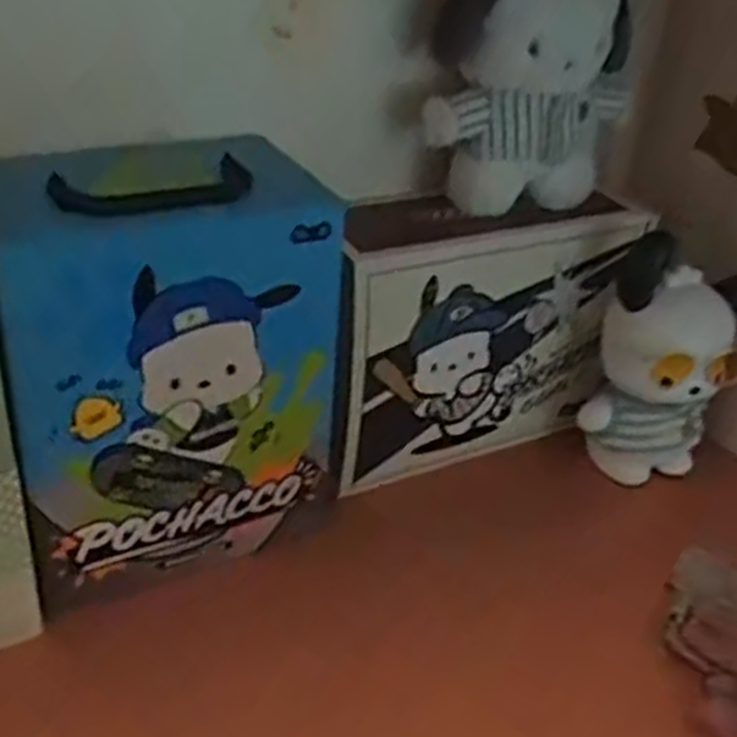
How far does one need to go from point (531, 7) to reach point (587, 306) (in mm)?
211

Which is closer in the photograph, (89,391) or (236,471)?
(89,391)

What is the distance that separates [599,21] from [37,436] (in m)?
0.42

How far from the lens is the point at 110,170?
500 millimetres

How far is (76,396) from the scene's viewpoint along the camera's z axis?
1.638ft

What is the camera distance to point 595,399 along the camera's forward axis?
702mm

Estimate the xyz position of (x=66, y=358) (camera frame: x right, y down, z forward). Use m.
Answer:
(-0.159, -0.005, 0.491)

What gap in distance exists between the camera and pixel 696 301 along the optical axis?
0.65 meters

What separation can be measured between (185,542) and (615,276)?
0.35 m

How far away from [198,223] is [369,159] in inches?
9.95

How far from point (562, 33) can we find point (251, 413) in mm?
331

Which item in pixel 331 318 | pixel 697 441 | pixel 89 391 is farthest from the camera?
pixel 697 441

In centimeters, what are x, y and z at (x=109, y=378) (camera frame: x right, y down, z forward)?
(-13.9, 0.5, 50.1)

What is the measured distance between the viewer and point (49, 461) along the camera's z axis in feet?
1.68

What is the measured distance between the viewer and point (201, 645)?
54.6cm

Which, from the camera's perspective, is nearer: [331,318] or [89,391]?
[89,391]

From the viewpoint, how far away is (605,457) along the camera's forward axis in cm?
72.0

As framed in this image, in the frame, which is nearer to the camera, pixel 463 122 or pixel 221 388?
pixel 221 388

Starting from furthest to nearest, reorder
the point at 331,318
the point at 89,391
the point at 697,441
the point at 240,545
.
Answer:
1. the point at 697,441
2. the point at 240,545
3. the point at 331,318
4. the point at 89,391

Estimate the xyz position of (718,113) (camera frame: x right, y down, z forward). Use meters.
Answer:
(0.256, -0.187, 0.673)

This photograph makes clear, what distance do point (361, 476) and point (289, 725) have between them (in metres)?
0.20

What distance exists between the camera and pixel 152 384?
0.52 metres

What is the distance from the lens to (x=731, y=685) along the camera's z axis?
53.6 centimetres
